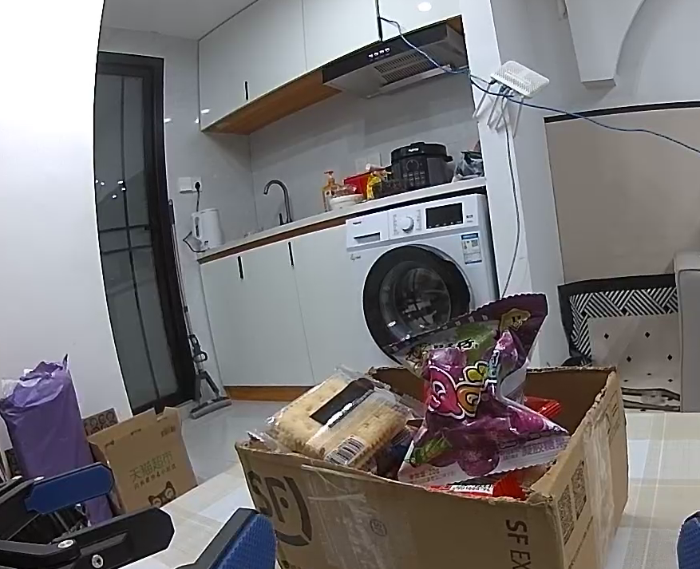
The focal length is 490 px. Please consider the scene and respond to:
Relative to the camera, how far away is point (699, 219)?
2.27m

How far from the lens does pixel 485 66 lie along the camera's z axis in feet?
7.10

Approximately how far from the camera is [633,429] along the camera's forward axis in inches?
17.15

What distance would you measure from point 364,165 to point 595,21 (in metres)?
1.87

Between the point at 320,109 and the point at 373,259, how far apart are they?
6.044ft

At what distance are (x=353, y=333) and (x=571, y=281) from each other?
51.52 inches

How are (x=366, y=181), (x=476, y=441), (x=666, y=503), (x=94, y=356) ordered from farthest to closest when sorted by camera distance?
(x=366, y=181) > (x=94, y=356) > (x=666, y=503) > (x=476, y=441)

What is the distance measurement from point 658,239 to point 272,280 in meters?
2.35

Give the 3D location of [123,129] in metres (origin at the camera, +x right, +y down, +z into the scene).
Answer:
(-1.834, -1.257, 3.451)

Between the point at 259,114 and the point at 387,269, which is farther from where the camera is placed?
the point at 259,114

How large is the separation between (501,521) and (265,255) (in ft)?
10.00

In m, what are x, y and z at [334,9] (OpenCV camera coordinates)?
(-0.219, -1.869, 2.983)

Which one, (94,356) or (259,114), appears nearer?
(94,356)

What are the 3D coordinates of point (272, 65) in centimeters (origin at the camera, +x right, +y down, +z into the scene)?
(-64.8, -161.5, 336.6)

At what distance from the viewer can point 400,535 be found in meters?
0.22

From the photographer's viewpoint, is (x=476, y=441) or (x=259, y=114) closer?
(x=476, y=441)

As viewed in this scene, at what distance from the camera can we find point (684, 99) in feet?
7.70

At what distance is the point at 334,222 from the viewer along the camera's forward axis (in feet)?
9.00

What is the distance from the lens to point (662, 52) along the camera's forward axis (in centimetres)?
238.0

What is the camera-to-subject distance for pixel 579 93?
2.78 meters

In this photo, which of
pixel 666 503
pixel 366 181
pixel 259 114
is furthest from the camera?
pixel 259 114

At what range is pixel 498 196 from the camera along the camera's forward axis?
2.03 m

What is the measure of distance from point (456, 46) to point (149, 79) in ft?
8.12
